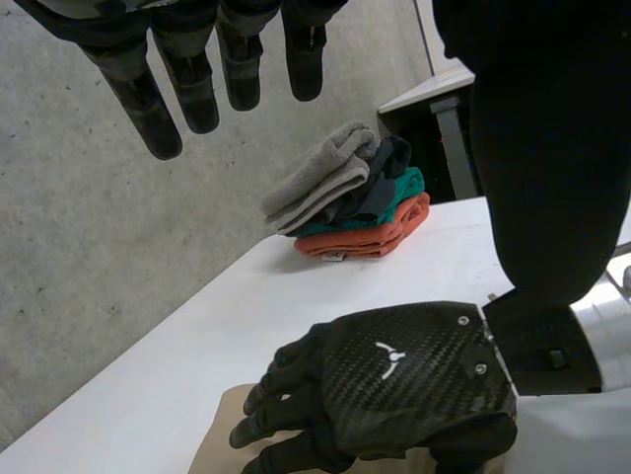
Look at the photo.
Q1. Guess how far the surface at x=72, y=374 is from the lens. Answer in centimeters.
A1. about 61.6 cm

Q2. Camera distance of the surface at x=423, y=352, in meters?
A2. about 0.203 m

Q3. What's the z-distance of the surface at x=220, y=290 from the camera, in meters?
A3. about 0.786 m

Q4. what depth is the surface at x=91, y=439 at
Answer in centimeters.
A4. about 47.5 cm

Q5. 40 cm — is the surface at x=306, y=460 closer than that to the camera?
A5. yes

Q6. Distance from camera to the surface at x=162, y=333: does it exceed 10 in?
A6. yes

